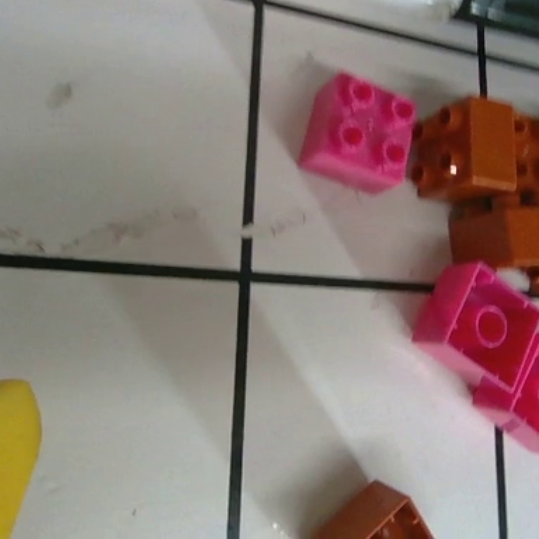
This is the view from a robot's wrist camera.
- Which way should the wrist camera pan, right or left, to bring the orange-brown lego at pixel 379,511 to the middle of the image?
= right
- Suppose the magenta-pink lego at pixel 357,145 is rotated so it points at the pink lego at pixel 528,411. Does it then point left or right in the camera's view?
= right
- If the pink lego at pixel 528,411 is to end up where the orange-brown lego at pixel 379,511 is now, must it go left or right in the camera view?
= left
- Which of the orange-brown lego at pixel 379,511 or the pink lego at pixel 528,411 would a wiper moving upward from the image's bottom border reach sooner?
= the orange-brown lego
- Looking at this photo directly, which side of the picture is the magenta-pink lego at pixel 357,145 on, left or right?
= right
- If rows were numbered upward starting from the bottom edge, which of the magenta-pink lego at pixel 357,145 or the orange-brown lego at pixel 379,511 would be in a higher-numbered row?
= the magenta-pink lego
